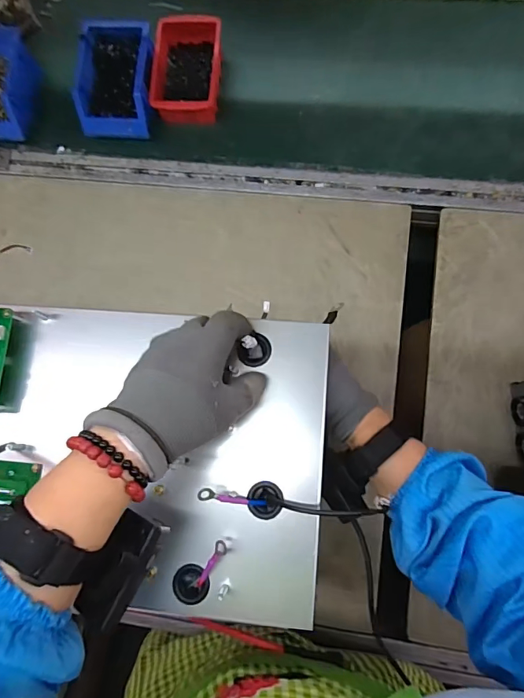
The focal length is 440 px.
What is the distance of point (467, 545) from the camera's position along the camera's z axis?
0.328 m

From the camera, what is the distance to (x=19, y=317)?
0.412m

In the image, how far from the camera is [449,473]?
0.366 metres

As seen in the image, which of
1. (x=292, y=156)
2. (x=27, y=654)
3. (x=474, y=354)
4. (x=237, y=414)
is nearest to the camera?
(x=27, y=654)

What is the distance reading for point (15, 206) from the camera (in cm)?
70.9

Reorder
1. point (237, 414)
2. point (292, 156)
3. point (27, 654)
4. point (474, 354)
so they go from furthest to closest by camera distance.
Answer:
point (292, 156) > point (474, 354) > point (237, 414) > point (27, 654)

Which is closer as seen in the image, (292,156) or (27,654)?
(27,654)

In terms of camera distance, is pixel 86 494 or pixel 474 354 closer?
pixel 86 494

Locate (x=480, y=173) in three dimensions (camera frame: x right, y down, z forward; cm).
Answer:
(32.0, -25.8, 64.5)

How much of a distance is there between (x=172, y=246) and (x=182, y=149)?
16.1 cm

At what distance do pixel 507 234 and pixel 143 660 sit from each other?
74.3 centimetres

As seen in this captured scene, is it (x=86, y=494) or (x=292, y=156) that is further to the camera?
(x=292, y=156)

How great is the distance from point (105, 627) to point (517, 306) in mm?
615

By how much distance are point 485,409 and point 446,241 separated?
24.5 cm

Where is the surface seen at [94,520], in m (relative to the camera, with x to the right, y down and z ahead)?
(-0.096, 0.099, 0.252)

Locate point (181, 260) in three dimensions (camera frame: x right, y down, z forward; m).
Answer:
(-0.123, -0.136, 0.673)

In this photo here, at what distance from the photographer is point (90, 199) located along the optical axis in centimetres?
69.7

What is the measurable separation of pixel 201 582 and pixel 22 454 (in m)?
0.192

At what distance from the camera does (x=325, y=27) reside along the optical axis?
0.691 meters

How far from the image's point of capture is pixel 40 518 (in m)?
0.243

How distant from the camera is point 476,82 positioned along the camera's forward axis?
663 millimetres

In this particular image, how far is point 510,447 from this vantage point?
1.910ft

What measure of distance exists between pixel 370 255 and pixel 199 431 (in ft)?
1.477
